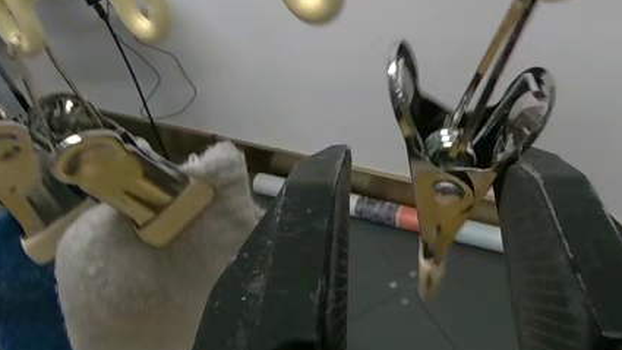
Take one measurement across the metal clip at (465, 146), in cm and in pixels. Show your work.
True span ≈ 2.4 cm
Edge pixels: (409, 155), (538, 135)
Apparent span = √((538 - 409)² + (155 - 135)²) = 131 px
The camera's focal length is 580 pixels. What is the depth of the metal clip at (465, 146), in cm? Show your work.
Depth = focal length × true span / apparent span = 580 × 2.4 / 131 = 10.6 cm
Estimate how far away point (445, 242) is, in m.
0.120
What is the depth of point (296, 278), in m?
0.067
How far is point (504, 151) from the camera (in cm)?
9.6
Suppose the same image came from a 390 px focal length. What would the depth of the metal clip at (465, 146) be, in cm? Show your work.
Depth = focal length × true span / apparent span = 390 × 2.4 / 131 = 7.1 cm
